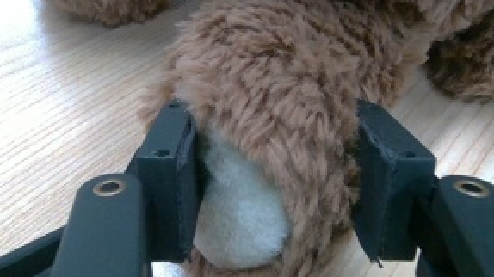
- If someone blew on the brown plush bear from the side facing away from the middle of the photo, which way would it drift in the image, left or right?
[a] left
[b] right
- a
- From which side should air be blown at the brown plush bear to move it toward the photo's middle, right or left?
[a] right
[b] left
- a
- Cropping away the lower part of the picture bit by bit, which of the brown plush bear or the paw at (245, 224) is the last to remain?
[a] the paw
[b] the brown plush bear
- b
